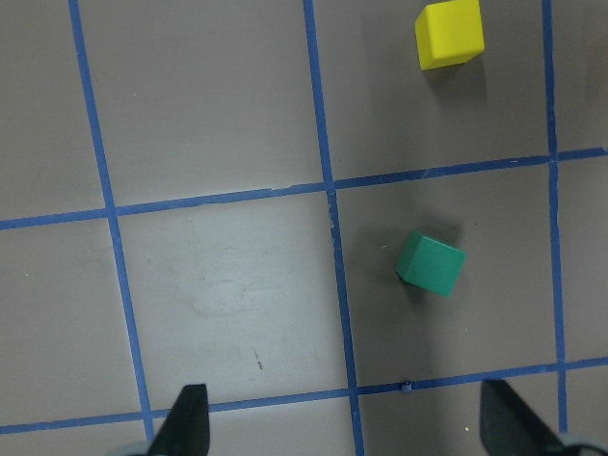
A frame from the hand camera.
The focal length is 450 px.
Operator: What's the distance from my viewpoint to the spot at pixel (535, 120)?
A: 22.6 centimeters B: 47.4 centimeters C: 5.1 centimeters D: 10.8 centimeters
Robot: B
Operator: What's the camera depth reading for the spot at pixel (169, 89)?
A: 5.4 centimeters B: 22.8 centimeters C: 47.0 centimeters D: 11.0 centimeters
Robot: C
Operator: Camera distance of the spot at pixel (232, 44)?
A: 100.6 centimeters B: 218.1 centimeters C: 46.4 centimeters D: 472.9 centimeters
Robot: C
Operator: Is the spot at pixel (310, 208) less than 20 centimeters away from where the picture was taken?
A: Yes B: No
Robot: B
